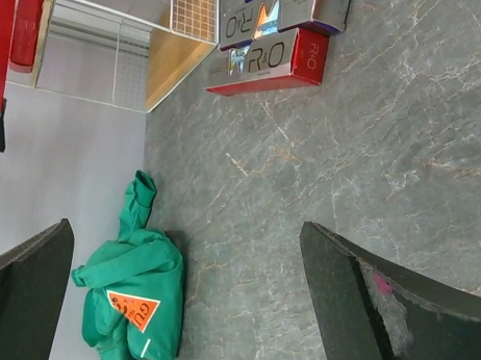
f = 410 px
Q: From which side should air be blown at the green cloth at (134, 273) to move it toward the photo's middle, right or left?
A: left
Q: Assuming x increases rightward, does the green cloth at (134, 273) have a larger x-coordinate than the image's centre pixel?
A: no
